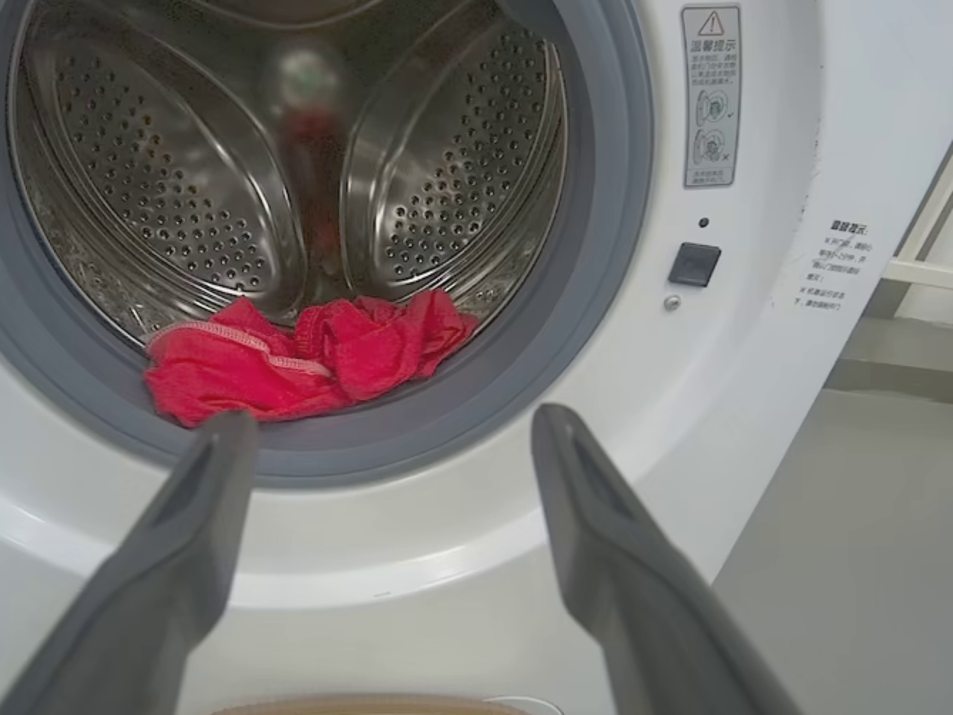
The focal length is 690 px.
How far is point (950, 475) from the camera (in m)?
1.03
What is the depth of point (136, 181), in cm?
63.6
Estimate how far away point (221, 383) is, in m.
0.40
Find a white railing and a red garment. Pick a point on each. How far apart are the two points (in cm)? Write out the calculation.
White railing: at (920, 269), depth ≈ 121.3 cm
Red garment: at (369, 345), depth ≈ 42.6 cm
Difference in the image plane ≈ 97.3 cm
Depth difference = 121.3 - 42.6 = 78.7 cm
Total distance = √(difference in the image plane² + depth difference²) = √(97.3² + 78.7²) = 125.1 cm
